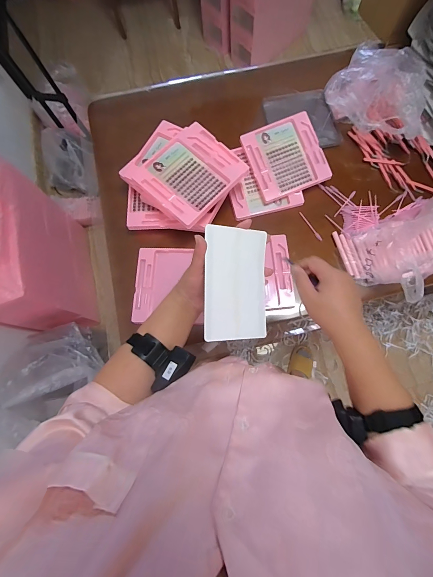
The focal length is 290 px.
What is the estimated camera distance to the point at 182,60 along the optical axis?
2.088 meters

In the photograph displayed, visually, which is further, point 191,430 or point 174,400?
point 174,400

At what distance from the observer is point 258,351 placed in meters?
1.524

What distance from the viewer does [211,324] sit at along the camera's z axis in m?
0.429

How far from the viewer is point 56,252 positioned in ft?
4.122

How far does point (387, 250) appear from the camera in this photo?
24.84 inches

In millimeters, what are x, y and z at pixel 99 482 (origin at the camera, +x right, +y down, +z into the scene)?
(-90, 151, 234)

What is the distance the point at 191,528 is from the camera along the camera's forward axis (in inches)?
8.38

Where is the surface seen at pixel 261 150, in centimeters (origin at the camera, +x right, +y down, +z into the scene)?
(12.4, -37.3, 76.9)

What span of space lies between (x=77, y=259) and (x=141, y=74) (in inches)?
61.51

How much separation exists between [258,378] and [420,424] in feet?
0.667

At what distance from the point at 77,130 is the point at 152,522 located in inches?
85.12

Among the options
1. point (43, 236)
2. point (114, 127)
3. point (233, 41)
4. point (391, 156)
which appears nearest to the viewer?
point (391, 156)

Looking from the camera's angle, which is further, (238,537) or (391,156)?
(391,156)

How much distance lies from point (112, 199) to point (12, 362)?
72.8 centimetres

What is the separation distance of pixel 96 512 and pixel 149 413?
3.98 inches

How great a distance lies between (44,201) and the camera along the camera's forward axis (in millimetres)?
1307

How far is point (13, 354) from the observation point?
3.839 feet

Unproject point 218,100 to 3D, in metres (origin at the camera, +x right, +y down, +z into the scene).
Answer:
(0.009, -0.590, 0.896)

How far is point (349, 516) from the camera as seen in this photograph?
0.216m

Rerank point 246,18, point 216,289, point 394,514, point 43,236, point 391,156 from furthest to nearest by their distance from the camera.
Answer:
point 246,18
point 43,236
point 391,156
point 216,289
point 394,514

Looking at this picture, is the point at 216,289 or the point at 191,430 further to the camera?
the point at 216,289

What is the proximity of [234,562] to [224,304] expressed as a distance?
0.967 feet
